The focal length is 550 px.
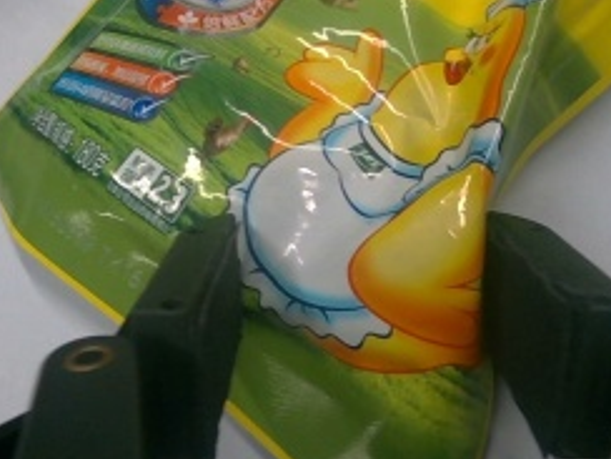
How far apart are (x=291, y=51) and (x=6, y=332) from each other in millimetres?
92

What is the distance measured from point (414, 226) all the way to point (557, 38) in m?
0.061

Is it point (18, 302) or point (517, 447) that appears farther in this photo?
point (18, 302)

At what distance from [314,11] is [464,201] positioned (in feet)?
0.168

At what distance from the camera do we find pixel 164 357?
0.068 metres

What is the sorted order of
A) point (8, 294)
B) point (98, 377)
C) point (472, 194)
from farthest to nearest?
point (8, 294) > point (472, 194) > point (98, 377)

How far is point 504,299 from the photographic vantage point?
0.081 m

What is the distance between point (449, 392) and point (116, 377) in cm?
4.9

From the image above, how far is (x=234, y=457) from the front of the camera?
106 mm

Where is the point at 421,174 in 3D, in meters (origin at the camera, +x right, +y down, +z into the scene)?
(0.019, -0.009, 0.088)

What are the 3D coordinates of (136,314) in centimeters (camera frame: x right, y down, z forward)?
(-2.1, 1.1, 6.8)

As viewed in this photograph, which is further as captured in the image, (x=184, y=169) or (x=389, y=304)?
(x=184, y=169)

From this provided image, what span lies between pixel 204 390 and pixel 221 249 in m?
0.022

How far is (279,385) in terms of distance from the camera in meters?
0.088

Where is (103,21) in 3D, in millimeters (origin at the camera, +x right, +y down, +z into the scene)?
(-47, -49, 126)

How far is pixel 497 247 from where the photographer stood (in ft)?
0.273

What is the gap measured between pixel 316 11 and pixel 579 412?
0.084 m

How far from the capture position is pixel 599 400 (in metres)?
0.068

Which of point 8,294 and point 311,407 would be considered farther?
point 8,294

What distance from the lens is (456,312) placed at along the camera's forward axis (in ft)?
0.274

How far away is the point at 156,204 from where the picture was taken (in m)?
0.109

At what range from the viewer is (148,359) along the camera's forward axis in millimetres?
68

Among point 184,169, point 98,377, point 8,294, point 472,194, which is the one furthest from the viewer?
point 8,294
